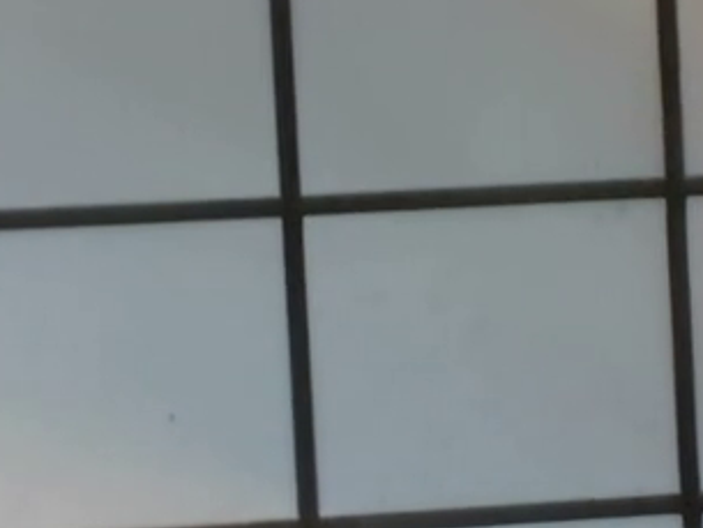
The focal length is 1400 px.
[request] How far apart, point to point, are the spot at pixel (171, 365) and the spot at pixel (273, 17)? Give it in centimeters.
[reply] 5.1 cm.
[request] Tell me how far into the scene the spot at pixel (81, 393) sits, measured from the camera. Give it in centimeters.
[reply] 19.6 cm.
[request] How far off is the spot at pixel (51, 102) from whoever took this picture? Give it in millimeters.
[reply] 197 mm.
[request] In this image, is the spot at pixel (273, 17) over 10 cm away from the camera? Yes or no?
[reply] Yes.
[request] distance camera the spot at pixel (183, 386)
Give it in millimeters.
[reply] 196 mm.
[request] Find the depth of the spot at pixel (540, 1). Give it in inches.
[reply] 7.8 in.
